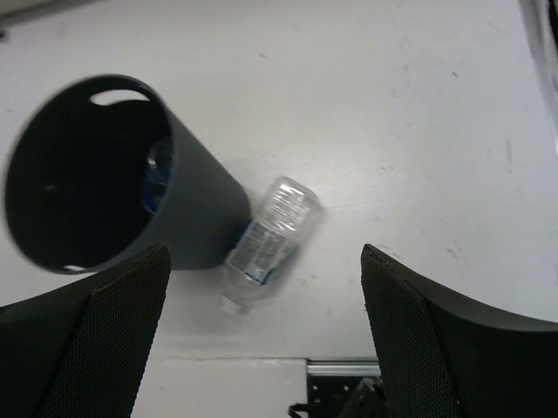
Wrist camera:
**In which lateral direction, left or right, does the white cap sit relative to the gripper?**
Left, judging by the image.

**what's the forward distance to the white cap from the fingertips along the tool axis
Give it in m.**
About 0.109 m.

